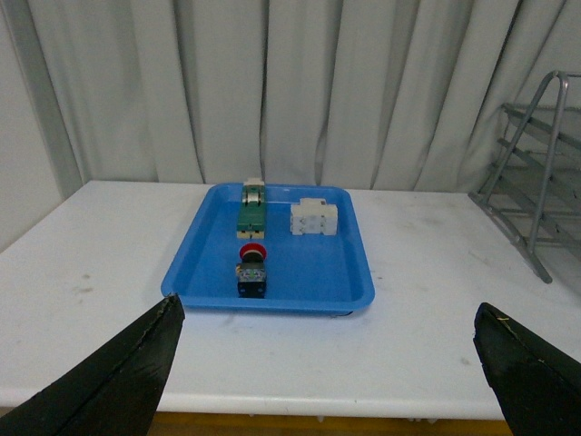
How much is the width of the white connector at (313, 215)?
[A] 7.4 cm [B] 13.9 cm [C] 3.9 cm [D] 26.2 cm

A

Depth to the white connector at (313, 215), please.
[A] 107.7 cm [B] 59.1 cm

B

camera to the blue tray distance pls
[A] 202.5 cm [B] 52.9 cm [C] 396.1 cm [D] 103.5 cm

B

